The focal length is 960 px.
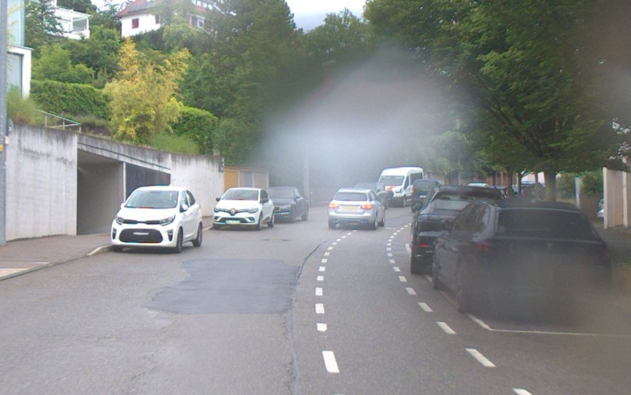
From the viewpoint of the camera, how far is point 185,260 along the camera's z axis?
67.7ft

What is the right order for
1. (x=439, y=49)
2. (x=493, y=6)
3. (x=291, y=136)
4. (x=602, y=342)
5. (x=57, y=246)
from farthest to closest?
(x=291, y=136) → (x=57, y=246) → (x=439, y=49) → (x=493, y=6) → (x=602, y=342)

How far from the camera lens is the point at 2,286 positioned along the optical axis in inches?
570

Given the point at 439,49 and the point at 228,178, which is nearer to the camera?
the point at 439,49

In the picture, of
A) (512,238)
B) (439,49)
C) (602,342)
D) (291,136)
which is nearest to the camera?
(602,342)

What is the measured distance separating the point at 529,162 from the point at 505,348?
44.3 feet

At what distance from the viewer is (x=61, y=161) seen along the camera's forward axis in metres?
26.4

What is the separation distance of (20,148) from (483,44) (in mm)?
11320

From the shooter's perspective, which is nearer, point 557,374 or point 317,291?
point 557,374

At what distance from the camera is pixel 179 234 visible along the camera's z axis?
2209 cm

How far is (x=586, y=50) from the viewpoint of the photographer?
1552 cm

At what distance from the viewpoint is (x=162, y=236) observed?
21.8 m

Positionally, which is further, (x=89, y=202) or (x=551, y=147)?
(x=89, y=202)

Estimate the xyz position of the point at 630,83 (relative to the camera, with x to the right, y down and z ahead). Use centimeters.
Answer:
(467, -162, 1478)

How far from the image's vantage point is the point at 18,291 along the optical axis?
14076 millimetres

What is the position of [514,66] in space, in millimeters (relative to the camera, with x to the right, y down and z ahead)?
(3729, -2344, 18484)

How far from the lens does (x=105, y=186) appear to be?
33.0m

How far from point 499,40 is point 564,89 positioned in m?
2.35

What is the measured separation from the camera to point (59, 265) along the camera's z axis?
1832 centimetres

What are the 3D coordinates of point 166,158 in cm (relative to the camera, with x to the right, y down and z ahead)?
(-584, -146, 3742)

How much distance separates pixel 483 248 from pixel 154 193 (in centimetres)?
1240

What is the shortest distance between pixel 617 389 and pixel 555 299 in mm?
3942

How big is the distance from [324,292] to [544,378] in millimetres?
6540
